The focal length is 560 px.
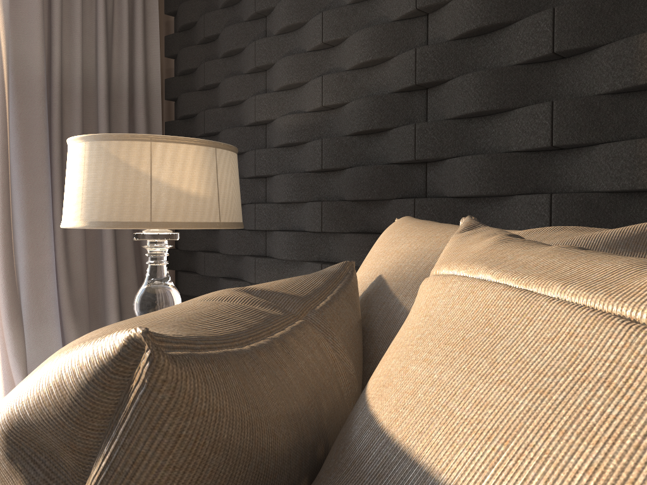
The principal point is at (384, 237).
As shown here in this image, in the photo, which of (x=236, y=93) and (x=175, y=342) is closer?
(x=175, y=342)

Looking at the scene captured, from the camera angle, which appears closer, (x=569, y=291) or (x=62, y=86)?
(x=569, y=291)

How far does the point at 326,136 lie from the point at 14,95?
1.37 metres

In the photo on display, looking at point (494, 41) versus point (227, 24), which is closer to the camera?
point (494, 41)

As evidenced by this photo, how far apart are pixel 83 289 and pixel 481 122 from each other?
189cm

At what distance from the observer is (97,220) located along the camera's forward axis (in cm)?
132

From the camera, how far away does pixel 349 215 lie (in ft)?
5.60

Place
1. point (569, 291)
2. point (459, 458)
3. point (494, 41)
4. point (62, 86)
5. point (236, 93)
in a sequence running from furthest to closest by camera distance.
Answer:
point (62, 86) > point (236, 93) > point (494, 41) > point (569, 291) > point (459, 458)

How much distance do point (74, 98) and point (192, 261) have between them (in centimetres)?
85

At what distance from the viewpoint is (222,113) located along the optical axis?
2.26m

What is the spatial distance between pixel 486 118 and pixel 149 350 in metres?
1.25

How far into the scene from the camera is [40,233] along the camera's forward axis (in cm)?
224

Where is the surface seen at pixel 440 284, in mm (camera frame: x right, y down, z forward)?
(40, 34, 397)

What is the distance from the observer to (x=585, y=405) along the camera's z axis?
219 millimetres

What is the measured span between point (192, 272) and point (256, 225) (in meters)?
0.63

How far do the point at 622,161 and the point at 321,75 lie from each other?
1063mm

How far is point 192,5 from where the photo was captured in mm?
2415

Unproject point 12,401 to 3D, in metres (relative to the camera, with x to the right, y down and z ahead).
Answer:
(-0.18, 0.08, 0.26)

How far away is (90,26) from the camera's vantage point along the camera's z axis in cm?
249

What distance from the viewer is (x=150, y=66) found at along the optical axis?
2.66 metres

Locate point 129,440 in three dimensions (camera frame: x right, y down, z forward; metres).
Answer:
(-0.10, 0.08, 0.23)

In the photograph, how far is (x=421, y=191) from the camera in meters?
1.52

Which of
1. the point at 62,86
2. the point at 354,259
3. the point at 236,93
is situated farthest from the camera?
the point at 62,86
